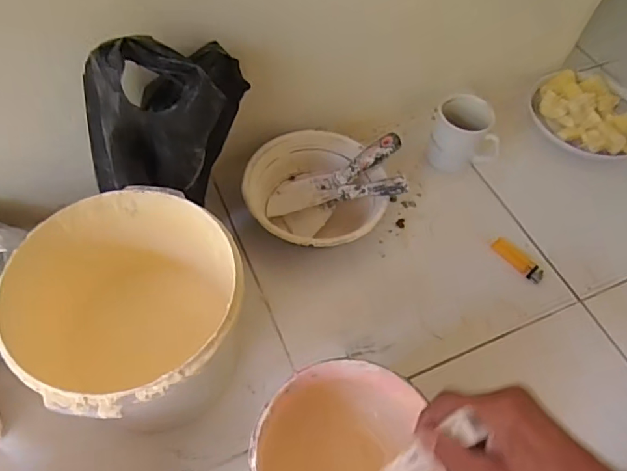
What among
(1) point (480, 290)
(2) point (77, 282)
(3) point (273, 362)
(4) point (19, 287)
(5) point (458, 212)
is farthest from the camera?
(5) point (458, 212)

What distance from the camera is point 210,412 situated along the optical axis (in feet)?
1.87

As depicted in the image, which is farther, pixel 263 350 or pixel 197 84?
pixel 263 350

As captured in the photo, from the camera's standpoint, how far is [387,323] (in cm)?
65.1

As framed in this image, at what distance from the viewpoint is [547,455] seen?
1.009ft

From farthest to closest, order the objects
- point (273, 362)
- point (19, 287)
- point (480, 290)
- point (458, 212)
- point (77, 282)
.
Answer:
point (458, 212) > point (480, 290) > point (273, 362) > point (77, 282) > point (19, 287)

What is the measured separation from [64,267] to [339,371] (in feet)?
0.95

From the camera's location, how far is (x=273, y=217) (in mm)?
713

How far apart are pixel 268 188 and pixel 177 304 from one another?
23.5cm

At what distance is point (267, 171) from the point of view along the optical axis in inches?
28.92

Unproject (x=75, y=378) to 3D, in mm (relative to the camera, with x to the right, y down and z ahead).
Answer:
(-248, 150, 515)

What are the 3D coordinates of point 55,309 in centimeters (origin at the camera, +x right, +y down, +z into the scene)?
(-25.7, 7.4, 49.1)

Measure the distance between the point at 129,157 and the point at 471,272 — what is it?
18.85 inches

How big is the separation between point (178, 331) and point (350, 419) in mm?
231

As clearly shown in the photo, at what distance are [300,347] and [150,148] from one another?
298 mm

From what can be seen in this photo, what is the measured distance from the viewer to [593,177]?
32.47 inches

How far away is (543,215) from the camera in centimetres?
86.0

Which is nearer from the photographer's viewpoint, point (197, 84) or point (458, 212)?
point (197, 84)

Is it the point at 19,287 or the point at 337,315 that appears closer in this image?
the point at 19,287

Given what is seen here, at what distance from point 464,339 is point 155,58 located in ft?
1.62

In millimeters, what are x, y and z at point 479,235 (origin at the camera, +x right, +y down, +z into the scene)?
(250, 0, 741)

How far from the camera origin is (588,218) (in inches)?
32.51

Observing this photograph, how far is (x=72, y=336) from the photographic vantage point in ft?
1.67
